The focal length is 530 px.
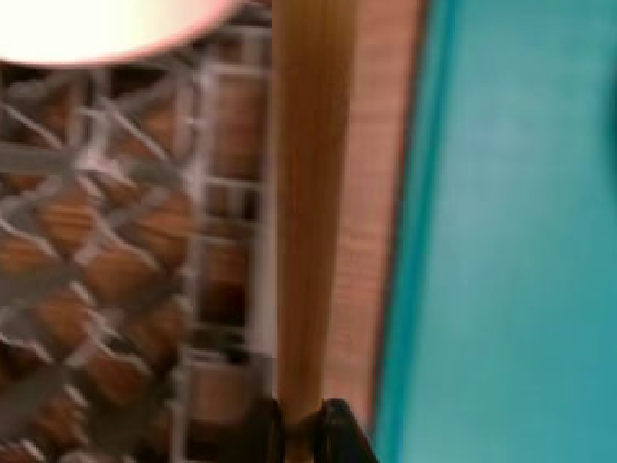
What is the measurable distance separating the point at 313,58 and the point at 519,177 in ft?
0.78

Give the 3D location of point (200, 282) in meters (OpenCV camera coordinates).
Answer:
(-0.054, 0.025, 0.265)

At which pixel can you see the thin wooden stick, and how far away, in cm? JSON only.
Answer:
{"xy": [306, 169], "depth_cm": 5.8}

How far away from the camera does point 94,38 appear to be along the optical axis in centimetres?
15.7

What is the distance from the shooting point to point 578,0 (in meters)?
0.26

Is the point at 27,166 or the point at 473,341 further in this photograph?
the point at 473,341

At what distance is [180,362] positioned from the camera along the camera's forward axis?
0.27 metres

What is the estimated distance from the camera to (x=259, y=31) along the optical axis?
0.25 meters

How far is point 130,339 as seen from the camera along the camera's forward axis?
27.3 centimetres

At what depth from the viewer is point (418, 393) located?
0.896 feet

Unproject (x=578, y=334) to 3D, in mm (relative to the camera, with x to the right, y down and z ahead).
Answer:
(135, 52, 268)

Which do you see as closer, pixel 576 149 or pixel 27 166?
pixel 27 166

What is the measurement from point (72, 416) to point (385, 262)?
0.586 ft

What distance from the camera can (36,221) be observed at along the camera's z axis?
0.866 ft

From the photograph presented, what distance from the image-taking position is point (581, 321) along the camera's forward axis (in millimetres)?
267

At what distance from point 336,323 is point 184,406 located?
8.9cm

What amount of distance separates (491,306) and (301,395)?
210mm
